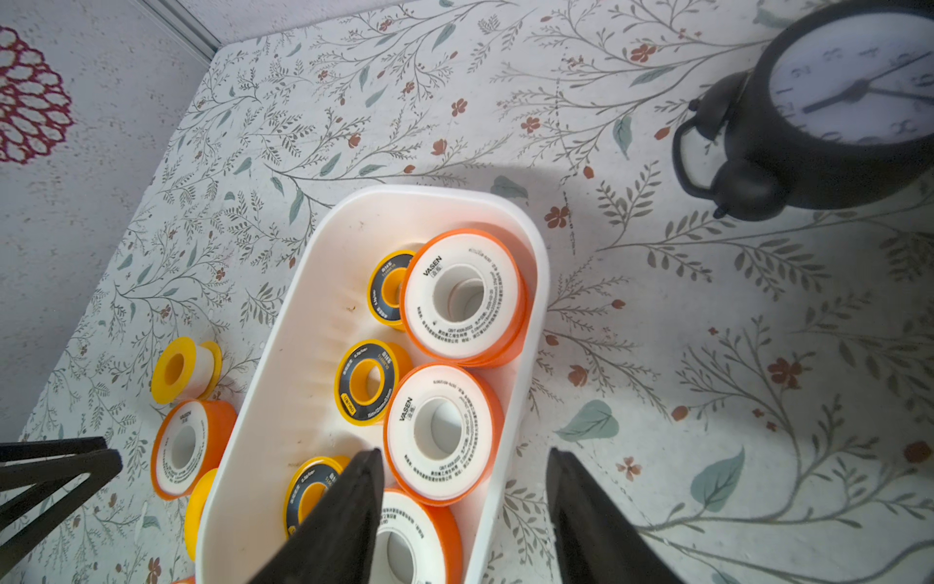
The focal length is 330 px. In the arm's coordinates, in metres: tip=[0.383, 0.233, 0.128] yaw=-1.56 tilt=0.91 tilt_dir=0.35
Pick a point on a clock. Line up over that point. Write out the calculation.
Clock: at (833, 101)
Where the gripper would land: (512, 456)
Error right in the image ≈ 0.163 m
Error up in the image ≈ 0.150 m
Image right, in the arm's axes = (cos(yaw), sin(yaw)) = (cos(-1.56), sin(-1.56)) = (0.011, -1.000)
Image up, in the arm's axes = (-sin(yaw), cos(yaw)) = (1.000, 0.011)
Move = error right × image right + error up × image up = 0.163 × (0.011, -1.000) + 0.150 × (1.000, 0.011) = (0.152, -0.161) m
Goal = tip + move = (0.383, 0.233) + (0.152, -0.161) = (0.535, 0.072) m
Length of the move = √(0.152² + (-0.161)²) = 0.221 m
Lined up already (within 0.02 m)? 0.221 ≥ 0.02, so no
